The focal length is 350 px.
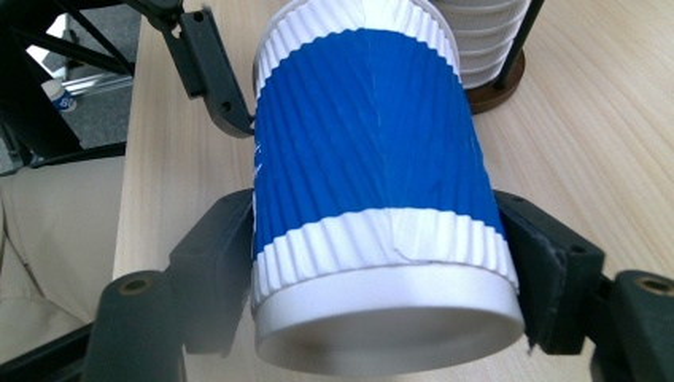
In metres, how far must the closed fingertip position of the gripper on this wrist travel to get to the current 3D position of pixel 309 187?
0.05

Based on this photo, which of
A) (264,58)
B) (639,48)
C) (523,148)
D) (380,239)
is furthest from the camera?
(639,48)

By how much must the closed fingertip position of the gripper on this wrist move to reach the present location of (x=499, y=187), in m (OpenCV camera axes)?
(0.098, -0.009, 0.112)

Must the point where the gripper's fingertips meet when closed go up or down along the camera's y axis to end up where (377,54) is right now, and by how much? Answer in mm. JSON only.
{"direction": "up", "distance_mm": 38}

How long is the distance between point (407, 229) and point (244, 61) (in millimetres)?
289

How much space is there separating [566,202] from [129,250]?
279 millimetres

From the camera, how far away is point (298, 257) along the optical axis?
6.3 centimetres

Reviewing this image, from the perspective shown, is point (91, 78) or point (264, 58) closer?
point (264, 58)

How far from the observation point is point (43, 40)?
1130 millimetres

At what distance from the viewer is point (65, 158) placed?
45.5 cm

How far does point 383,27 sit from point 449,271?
60 millimetres

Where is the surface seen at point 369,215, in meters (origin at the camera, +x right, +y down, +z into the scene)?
(0.006, 0.005, 0.063)

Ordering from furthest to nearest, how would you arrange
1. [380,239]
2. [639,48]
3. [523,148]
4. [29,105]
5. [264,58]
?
1. [29,105]
2. [639,48]
3. [523,148]
4. [264,58]
5. [380,239]

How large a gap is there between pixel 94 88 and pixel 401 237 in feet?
5.26

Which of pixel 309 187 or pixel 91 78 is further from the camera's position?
pixel 91 78

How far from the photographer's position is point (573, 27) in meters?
0.29

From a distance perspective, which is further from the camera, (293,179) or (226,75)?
(226,75)

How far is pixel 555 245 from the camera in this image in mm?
70

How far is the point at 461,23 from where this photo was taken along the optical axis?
207 mm

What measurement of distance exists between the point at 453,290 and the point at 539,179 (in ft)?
0.66

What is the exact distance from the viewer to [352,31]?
0.08 m

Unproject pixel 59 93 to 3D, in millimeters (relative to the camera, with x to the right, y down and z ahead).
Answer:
(-1004, -353, 1243)

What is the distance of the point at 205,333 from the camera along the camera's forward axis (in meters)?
0.07

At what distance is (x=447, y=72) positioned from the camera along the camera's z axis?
88 millimetres

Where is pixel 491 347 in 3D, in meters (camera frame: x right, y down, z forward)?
(0.035, 0.035, 0.077)

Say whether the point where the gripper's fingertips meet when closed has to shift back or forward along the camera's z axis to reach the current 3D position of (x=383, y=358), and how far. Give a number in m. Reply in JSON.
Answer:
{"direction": "back", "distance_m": 0.032}

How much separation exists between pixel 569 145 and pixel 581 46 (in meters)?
0.10
